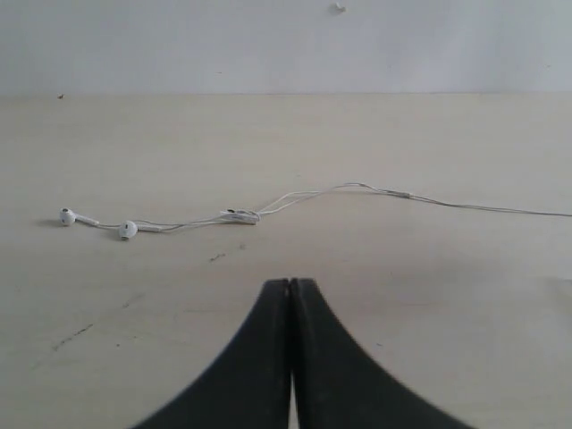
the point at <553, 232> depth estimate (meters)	0.42
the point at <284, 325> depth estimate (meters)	0.09
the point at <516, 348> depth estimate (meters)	0.31
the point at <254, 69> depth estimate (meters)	0.65
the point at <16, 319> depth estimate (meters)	0.32
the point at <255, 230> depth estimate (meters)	0.41
